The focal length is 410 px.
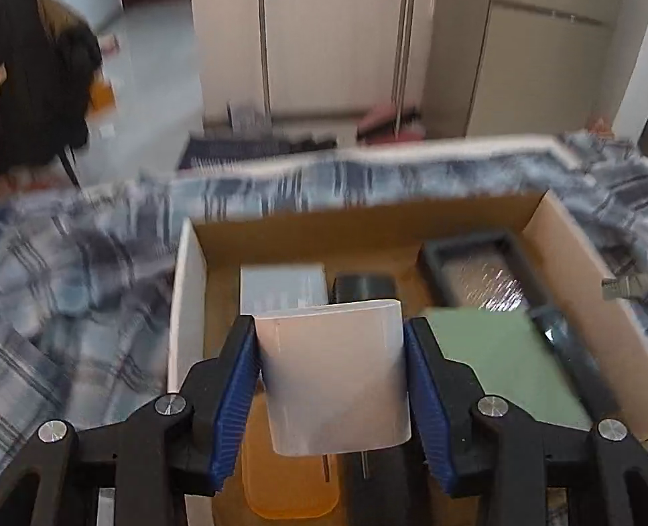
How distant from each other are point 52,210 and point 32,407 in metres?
0.155

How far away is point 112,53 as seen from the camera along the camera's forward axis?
7.878 ft

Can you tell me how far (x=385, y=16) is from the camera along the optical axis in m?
1.349

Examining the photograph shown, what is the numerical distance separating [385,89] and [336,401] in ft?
5.530

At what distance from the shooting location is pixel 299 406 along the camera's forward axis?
10.8 cm

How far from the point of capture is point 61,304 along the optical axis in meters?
0.214

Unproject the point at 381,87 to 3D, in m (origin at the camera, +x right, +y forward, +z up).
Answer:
(0.239, 1.582, 0.721)

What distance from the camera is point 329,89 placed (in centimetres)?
157.1

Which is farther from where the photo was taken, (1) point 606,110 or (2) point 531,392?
(1) point 606,110

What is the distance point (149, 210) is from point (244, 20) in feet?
4.464

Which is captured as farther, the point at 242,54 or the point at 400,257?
the point at 242,54

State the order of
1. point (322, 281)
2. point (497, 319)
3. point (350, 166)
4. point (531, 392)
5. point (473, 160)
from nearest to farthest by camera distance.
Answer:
point (531, 392)
point (497, 319)
point (322, 281)
point (350, 166)
point (473, 160)

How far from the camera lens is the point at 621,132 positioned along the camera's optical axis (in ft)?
4.602

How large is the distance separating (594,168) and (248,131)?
151.4cm

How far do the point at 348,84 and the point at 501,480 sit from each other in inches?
66.36

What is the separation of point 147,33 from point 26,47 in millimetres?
2264

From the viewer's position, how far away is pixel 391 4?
1.315 m

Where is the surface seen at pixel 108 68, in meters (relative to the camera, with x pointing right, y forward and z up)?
(-1.437, 2.229, 1.243)

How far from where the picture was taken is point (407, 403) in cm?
11.4

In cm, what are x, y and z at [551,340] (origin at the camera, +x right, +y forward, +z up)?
(11.7, 18.9, -4.3)

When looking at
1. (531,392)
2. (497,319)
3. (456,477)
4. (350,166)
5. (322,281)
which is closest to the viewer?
(456,477)

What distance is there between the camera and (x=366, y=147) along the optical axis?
5.051 feet
